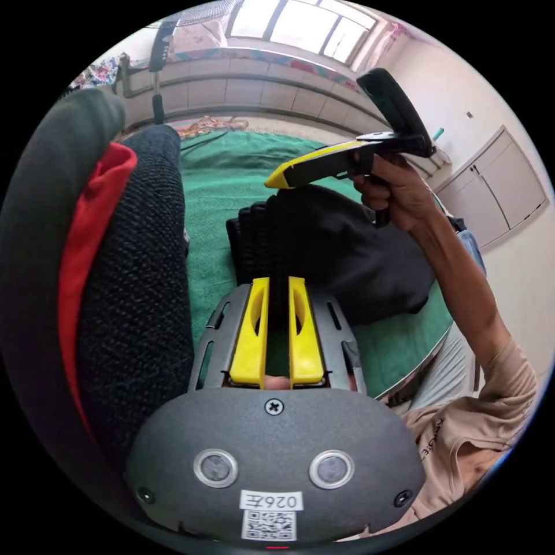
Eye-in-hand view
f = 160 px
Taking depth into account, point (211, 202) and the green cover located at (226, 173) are six inches apart.
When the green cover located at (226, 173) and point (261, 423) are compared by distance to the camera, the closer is point (261, 423).
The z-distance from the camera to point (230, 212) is sixteen inches.
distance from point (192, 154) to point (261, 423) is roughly twenty-seven inches
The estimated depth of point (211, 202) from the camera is fifteen inches.
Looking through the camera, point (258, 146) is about nineteen inches away.
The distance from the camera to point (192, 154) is sixteen inches.
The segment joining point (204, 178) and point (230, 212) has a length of seven inches.
